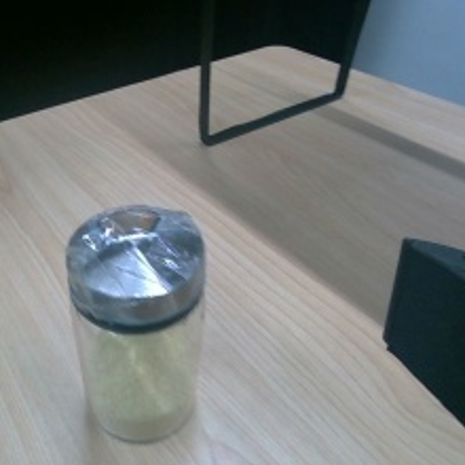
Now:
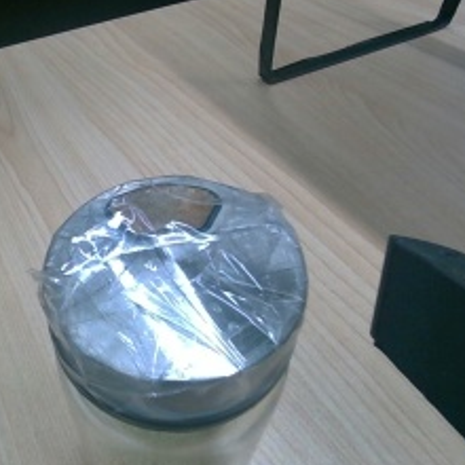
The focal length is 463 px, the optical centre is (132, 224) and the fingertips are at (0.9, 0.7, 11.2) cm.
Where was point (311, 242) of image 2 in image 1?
[239, 257]
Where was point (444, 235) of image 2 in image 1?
[333, 248]
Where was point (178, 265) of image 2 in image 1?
[137, 248]
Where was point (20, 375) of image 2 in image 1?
[34, 359]
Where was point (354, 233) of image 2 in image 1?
[270, 251]
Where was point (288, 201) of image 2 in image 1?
[223, 231]
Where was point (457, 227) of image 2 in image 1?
[342, 242]
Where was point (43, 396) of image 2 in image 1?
[53, 372]
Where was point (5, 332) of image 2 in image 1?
[20, 333]
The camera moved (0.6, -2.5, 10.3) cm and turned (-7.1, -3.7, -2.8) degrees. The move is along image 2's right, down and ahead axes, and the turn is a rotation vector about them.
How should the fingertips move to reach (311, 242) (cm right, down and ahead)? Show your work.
In image 1: (239, 257)
Lens distortion: small
Without the rotation = (239, 257) rotated by (7.1, 3.7, 2.8) degrees = (270, 206)
Disparity in x = 270 - 311 = -41 px
Pixels from centre = 270 - 132 = 138 px
Depth = (focal length · move right - pixels from centre · move ahead) / disparity = (463 · 0.6 - 138 · 10.3) / (-41) = (277.8 - 1421.4) / (-41) = -1143.6 / (-41) = 27.9 cm
Right of the camera = (x - centre x) · depth / focal length = (311 - 132) · 27.9 / 463 = 10.8 cm
Down from the camera = (y - centre y) · depth / focal length = (242 - 224) · 27.9 / 463 = 1.1 cm
From the fingertips = (right, down, depth) - fingertips = (10.8, 1.1, 27.9) - (0.9, 0.7, 11.2) = (9.9, 0.4, 16.7) cm
Between the fingers? no
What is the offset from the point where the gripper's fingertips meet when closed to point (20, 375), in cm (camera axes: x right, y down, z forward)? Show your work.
In image 1: (34, 359)
Lens distortion: small
Without the rotation = (34, 359) rotated by (7.1, 3.7, 2.8) degrees = (62, 293)
Disparity in y = 293 - 375 = -82 px
Pixels from centre = 293 - 224 = 69 px
Depth = (focal length · move down - pixels from centre · move ahead) / disparity = (463 · (-2.5) - 69 · 10.3) / (-82) = (-1157.5 - 710.7) / (-82) = -1868.2 / (-82) = 22.8 cm
Right of the camera = (x - centre x) · depth / focal length = (20 - 132) · 22.8 / 463 = -5.5 cm
Down from the camera = (y - centre y) · depth / focal length = (375 - 224) · 22.8 / 463 = 7.4 cm
From the fingertips = (right, down, depth) - fingertips = (-5.5, 7.4, 22.8) - (0.9, 0.7, 11.2) = (-6.4, 6.7, 11.6) cm
Between the fingers? no
